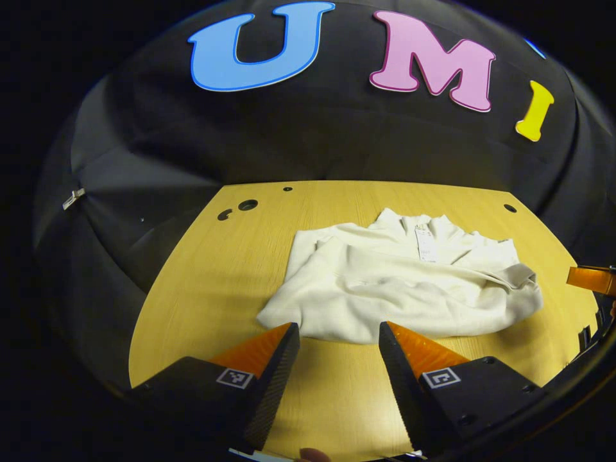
Q1. Find a cream garment. Give the pixel, then the depth in centimeters.
A1. x=403, y=289, 24.8 cm

Q2. Tell me which of pixel x=262, y=122 and the white paper tag is more distant from the lens.
A2. pixel x=262, y=122

Q3. For the log: distance between pixel x=286, y=180 and pixel x=329, y=194, in centimeters? Digits only.
A3. 15.9

